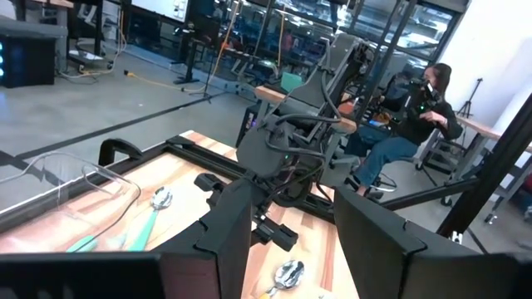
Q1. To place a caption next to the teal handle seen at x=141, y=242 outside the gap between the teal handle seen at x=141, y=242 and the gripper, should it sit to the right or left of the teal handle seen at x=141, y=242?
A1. left

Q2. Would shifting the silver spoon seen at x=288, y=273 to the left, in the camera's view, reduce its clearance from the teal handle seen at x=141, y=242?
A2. yes

